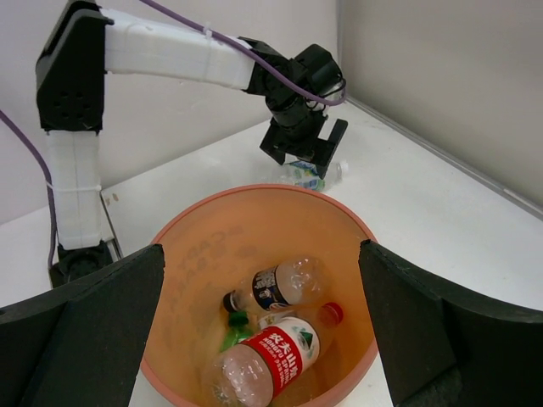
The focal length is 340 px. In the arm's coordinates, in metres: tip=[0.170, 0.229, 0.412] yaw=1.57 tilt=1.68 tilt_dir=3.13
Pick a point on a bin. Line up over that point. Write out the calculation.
Bin: at (199, 254)
Where the gripper would land: below the picture
Gap right in the picture ~ -0.101 m
Gap up in the picture ~ 0.162 m
Picture right, in the arm's axes = (cos(yaw), sin(yaw)) = (cos(1.57), sin(1.57)) = (0.001, 1.000)
Picture up, in the arm's axes = (-sin(yaw), cos(yaw)) = (-1.000, 0.001)
Move = gap right * picture right + gap up * picture up = -0.101 * (0.001, 1.000) + 0.162 * (-1.000, 0.001) = (-0.162, -0.101) m
Target = tip + move = (0.170, 0.229) + (-0.162, -0.101) = (0.008, 0.128) m
Length of the move = sqrt((-0.162)**2 + (-0.101)**2) = 0.191 m
Lined up already (within 0.02 m)? 0.191 >= 0.02, so no
